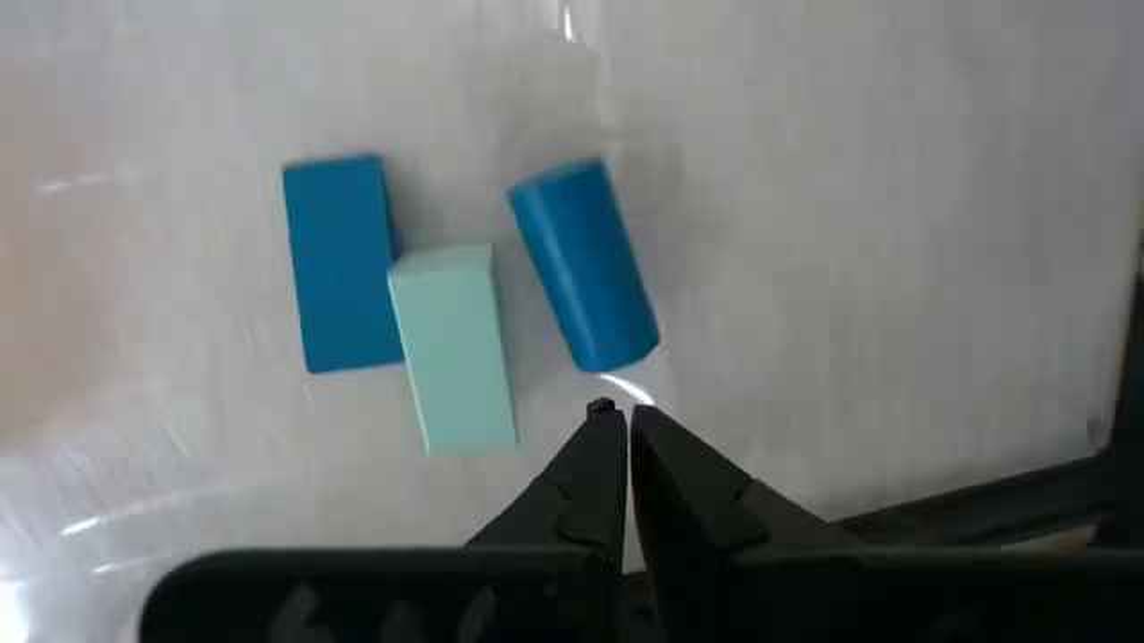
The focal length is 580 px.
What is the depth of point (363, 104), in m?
0.17
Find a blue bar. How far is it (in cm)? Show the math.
Pixel: (340, 263)
Opposite edges: (333, 159), (358, 369)
Size in pixels = √((358 - 333)² + (369 - 159)²) = 211 px
True size ≈ 6.2 cm
Depth = focal length × true size / size in pixels = 580 × 6.2 / 211 = 17.0 cm
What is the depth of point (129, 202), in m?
0.17
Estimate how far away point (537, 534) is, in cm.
6.0
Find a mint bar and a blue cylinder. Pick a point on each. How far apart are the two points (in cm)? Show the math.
Mint bar: pixel (454, 349), depth ≈ 16.5 cm
Blue cylinder: pixel (585, 265), depth ≈ 16.2 cm
Gap across the image ≈ 4.4 cm
Depth gap = 16.5 - 16.2 = 0.3 cm
Distance = √(gap across the image² + depth gap²) = √(4.4² + 0.3²) = 4.4 cm
